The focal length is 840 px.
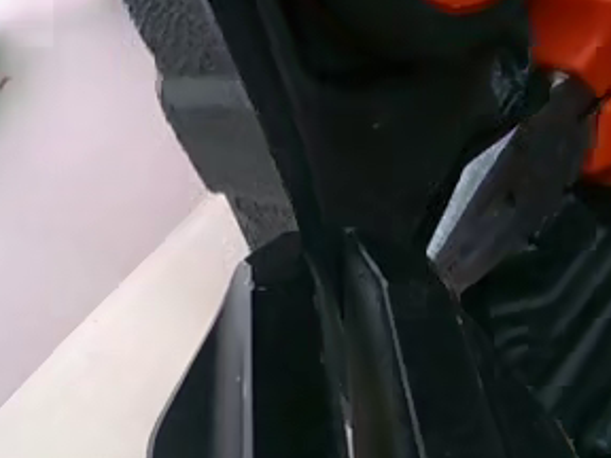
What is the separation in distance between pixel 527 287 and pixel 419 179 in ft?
0.153

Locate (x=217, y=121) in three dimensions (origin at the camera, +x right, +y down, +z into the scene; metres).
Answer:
(-0.010, -0.012, 0.094)

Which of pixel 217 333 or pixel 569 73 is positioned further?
pixel 569 73

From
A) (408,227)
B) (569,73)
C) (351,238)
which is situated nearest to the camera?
(351,238)

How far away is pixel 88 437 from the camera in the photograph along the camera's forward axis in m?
0.228

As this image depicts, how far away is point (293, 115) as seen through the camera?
90 mm

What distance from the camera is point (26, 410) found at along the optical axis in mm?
247

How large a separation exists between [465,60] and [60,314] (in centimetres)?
20.0

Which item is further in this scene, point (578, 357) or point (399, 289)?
point (578, 357)

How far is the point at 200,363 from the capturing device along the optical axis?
73 mm

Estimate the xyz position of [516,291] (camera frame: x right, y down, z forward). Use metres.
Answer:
(0.037, 0.011, 0.152)

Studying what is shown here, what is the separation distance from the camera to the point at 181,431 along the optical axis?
6.6 cm

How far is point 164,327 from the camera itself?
25.2cm

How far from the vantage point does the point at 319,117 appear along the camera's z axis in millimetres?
95

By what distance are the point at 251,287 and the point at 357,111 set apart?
31mm

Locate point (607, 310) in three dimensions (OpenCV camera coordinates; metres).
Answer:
(0.054, 0.015, 0.153)

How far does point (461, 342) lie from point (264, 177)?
0.034 meters

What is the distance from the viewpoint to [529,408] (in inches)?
2.72

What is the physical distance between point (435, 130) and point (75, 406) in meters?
0.163

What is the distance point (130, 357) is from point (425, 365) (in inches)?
7.46

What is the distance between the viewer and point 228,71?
0.087 m

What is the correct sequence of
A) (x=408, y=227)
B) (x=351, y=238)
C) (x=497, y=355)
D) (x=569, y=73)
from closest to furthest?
(x=497, y=355) < (x=351, y=238) < (x=408, y=227) < (x=569, y=73)
